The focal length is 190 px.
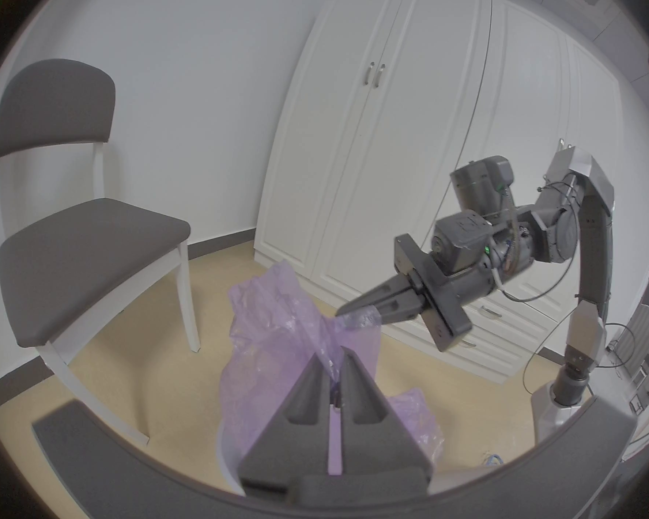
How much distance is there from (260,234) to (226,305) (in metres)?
0.432

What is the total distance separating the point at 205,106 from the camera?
1.929 ft

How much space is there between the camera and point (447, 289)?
13.3cm

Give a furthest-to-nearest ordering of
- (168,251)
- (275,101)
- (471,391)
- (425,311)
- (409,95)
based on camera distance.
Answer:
(275,101) > (471,391) > (409,95) > (168,251) > (425,311)

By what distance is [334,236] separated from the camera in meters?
0.827

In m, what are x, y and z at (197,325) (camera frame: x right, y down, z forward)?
(-0.475, 0.251, 0.612)

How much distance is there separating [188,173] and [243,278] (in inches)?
22.74

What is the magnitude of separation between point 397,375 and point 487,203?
2.508ft

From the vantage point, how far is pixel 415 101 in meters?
0.515

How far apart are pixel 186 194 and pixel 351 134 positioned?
789 millimetres

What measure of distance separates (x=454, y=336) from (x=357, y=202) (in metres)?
0.693

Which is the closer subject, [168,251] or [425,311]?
[425,311]

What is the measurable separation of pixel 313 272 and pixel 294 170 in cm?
49.5

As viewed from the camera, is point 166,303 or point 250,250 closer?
point 166,303

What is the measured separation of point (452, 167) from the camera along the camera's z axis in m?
0.538

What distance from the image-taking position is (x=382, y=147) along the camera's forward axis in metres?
0.628

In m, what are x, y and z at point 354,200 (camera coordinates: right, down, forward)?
(0.120, -0.238, 0.741)

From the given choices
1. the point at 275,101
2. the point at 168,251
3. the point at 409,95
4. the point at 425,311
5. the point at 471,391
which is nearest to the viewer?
the point at 425,311

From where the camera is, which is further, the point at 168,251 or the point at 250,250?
the point at 250,250

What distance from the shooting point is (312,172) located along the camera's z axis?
778mm

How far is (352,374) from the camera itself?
71 millimetres

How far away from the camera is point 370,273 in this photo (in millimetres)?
806

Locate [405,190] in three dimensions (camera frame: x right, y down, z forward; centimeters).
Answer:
(30.2, -25.7, 64.2)
